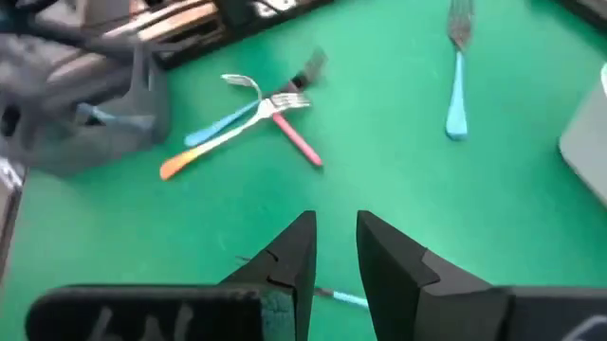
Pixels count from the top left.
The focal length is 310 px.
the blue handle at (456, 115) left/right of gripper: right
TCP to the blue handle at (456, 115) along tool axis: 23.7 cm
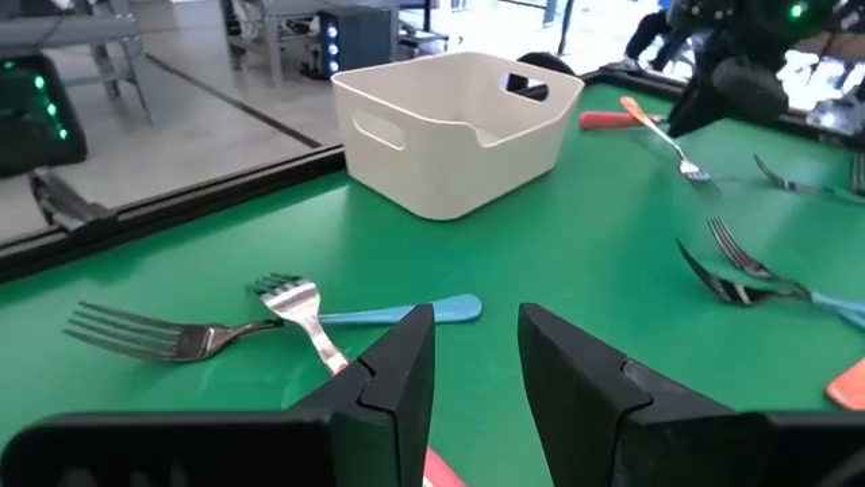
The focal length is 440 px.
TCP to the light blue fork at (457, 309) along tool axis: 13.1 cm
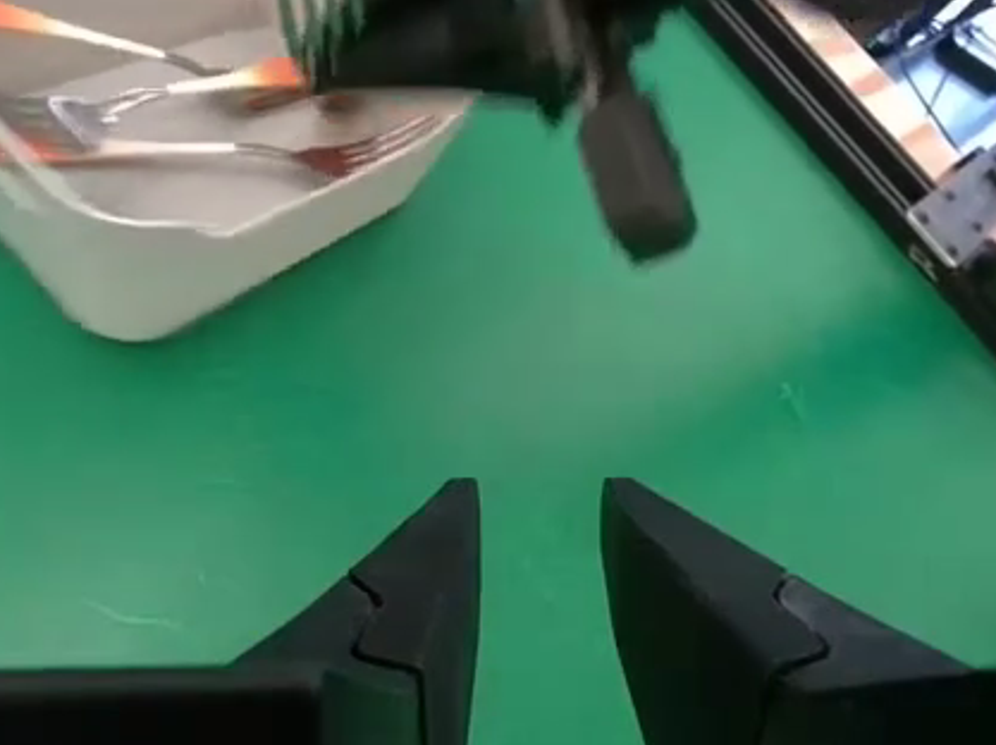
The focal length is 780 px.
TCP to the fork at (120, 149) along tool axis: 23.8 cm
